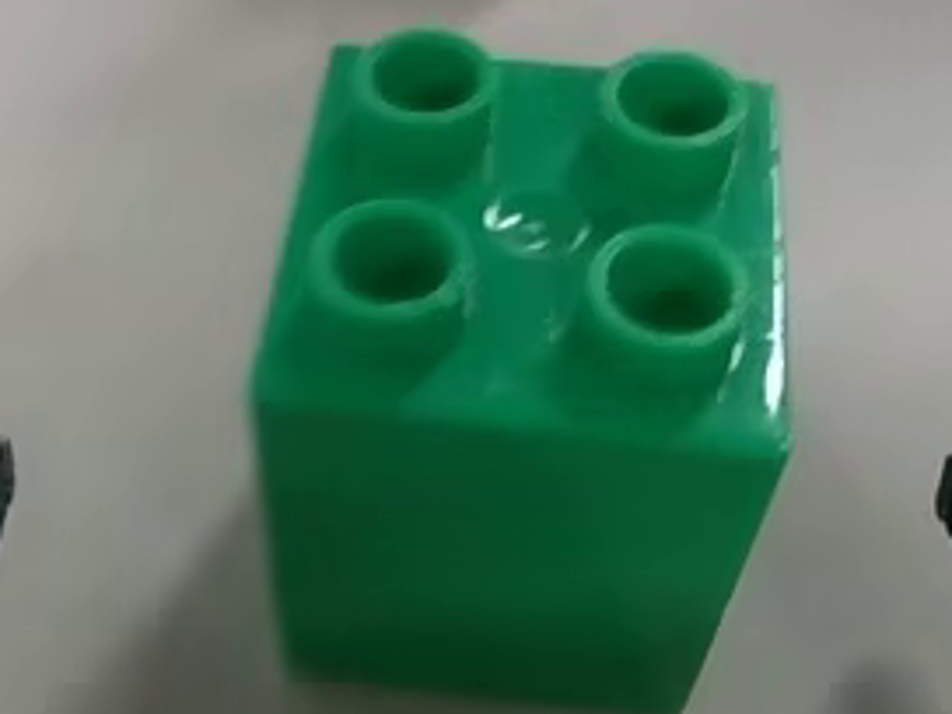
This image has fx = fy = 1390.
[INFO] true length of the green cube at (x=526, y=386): 4.6 cm
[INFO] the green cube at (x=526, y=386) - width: 3.0 cm
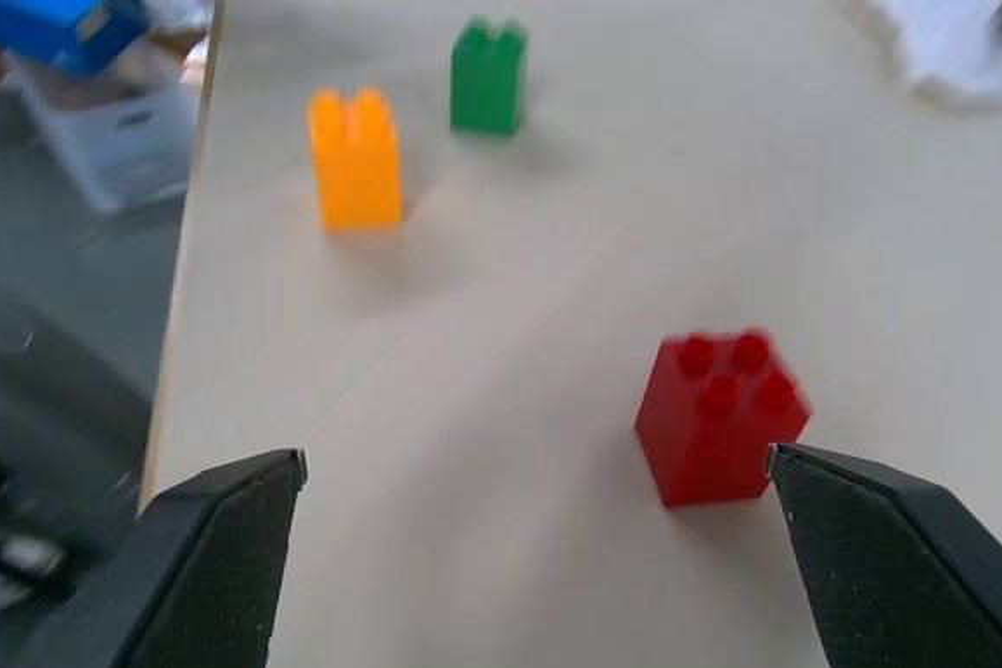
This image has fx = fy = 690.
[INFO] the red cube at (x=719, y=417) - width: 4.9 cm
